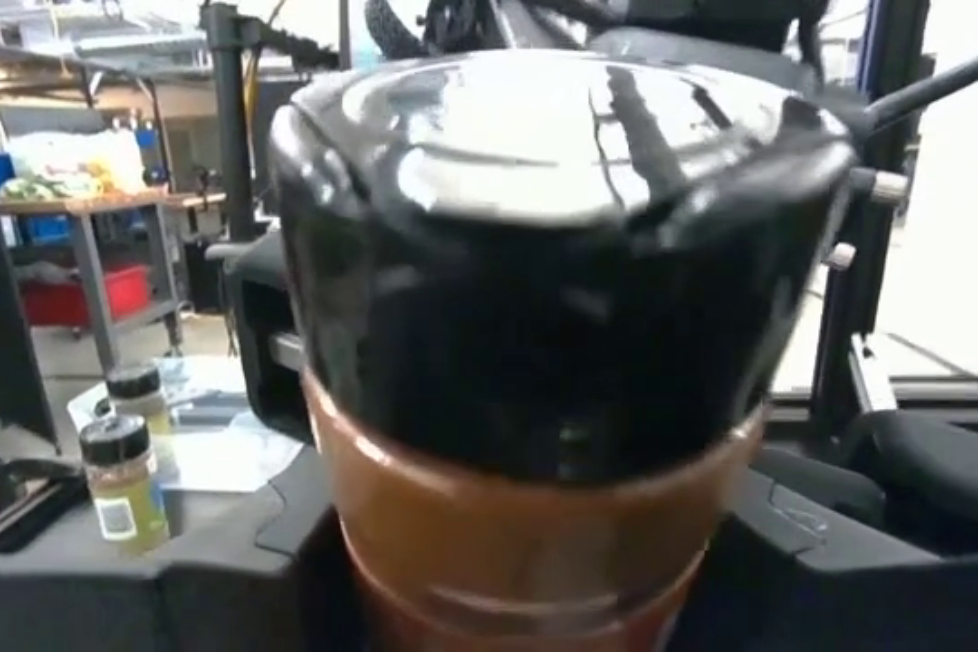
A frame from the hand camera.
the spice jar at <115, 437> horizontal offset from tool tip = 25.0 centimetres left.
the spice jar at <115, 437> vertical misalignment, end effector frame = 15.8 centimetres down.
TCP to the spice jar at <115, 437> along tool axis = 26.8 centimetres.
